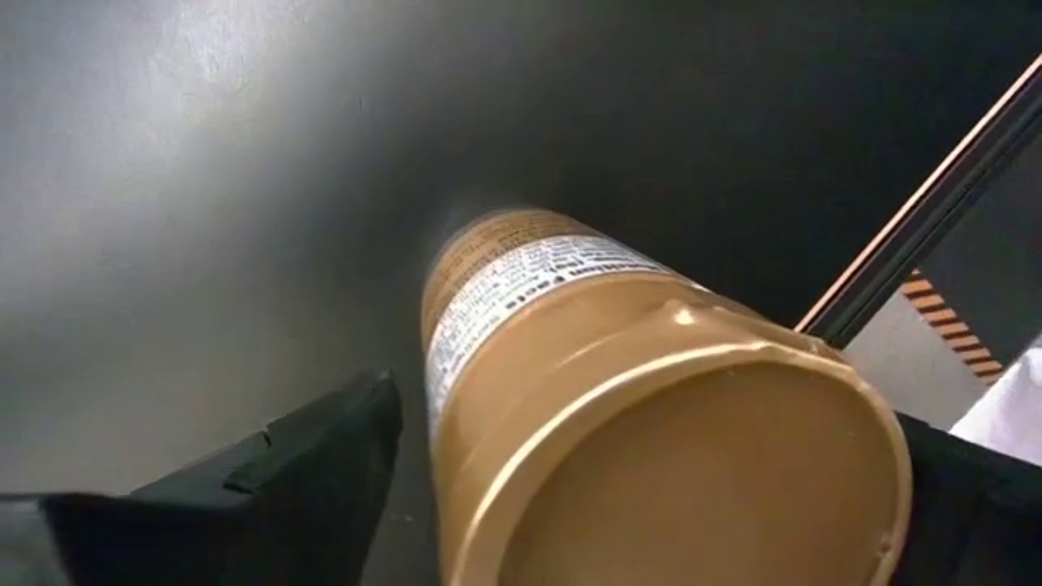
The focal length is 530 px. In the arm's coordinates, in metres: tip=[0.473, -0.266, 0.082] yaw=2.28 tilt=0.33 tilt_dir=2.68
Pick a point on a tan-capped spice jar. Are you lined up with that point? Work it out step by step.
Tan-capped spice jar: pixel (653, 406)
Where the gripper would land: (575, 389)
Error right in the image ≈ -0.011 m, after correcting for the viewing angle (in raw pixels, the point is right of the landing spot)
Error up in the image ≈ 0.019 m, after correcting for the viewing angle (in raw pixels, the point is below the landing spot)
Image right, in the arm's axes = (cos(yaw), sin(yaw)) = (cos(2.28), sin(2.28)) = (-0.651, 0.759)
Image up, in the arm's axes = (-sin(yaw), cos(yaw)) = (-0.759, -0.651)
Move = error right × image right + error up × image up = -0.011 × (-0.651, 0.759) + 0.019 × (-0.759, -0.651) = (-0.007, -0.021) m
New position = tip + move = (0.473, -0.266) + (-0.007, -0.021) = (0.466, -0.287) m
Length of the move = √((-0.007)² + (-0.021)²) = 0.022 m
Lined up (within 0.02 m)? 0.022 ≥ 0.02, so no
